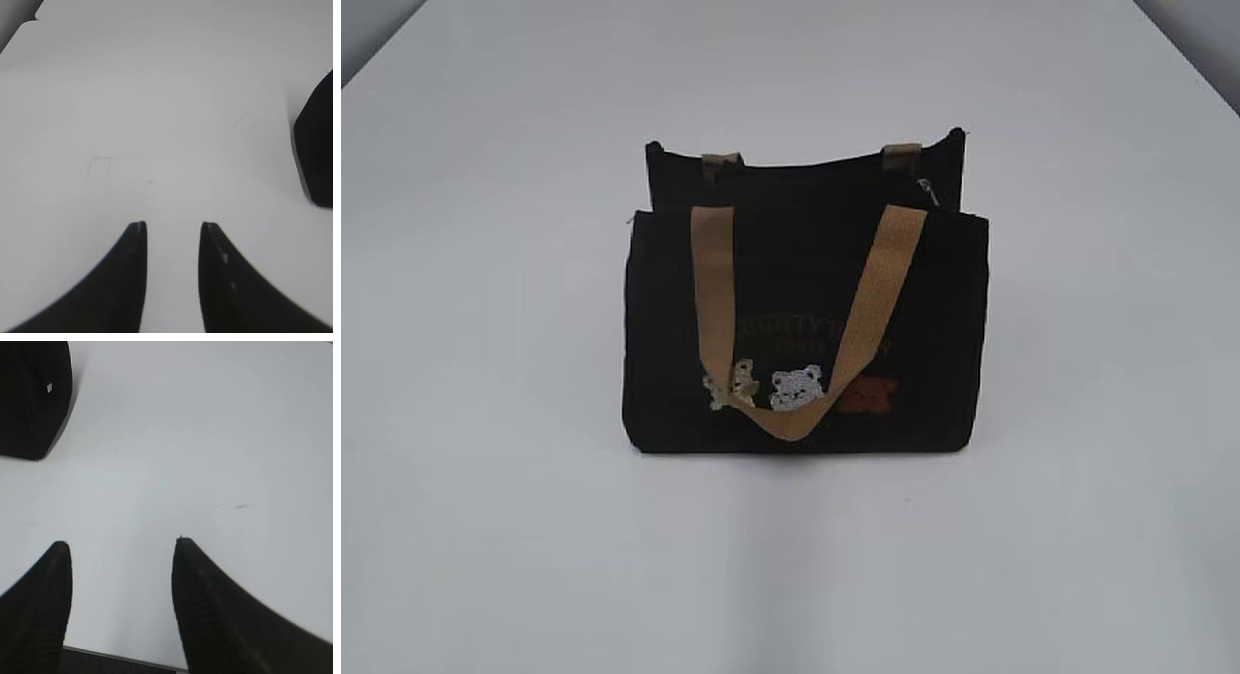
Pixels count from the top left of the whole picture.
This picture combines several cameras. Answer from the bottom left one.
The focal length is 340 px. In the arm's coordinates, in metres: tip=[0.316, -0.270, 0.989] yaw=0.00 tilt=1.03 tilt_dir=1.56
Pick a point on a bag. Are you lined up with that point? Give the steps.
Bag: pixel (1, 397)
Where the gripper would land, going straight down: (116, 666)
Offset right in the picture ≈ -0.133 m
Offset up in the picture ≈ 0.272 m
Picture right, in the arm's axes = (cos(yaw), sin(yaw)) = (cos(0.00), sin(0.00)) = (1.000, 0.000)
Picture up, in the arm's axes = (-sin(yaw), cos(yaw)) = (0.000, 1.000)
Move = offset right × picture right + offset up × picture up = -0.133 × (1.000, 0.000) + 0.272 × (0.000, 1.000) = (-0.133, 0.272) m
New position = tip + move = (0.316, -0.270) + (-0.133, 0.272) = (0.183, 0.002) m
Length of the move = √((-0.133)² + 0.272²) = 0.303 m
Lined up (within 0.02 m)? 0.303 ≥ 0.02, so no
